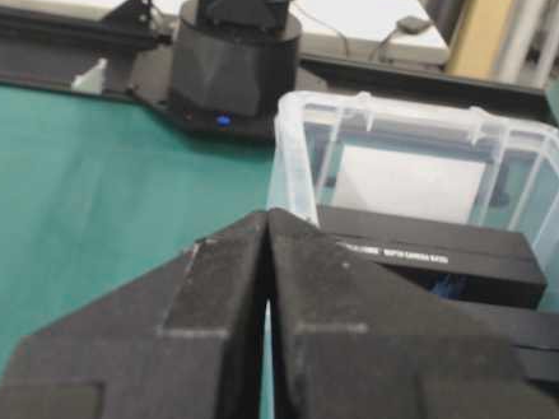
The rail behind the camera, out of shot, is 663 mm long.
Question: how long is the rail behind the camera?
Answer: 663 mm

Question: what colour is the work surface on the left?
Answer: It's a dark teal green.

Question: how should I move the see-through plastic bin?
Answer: Hold it by opposite sides of the rim and keep it level so the contents don't slide.

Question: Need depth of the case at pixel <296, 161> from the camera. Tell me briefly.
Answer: Maybe 454 mm.

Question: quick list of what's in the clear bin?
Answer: Dark boxes, a pale flat piece

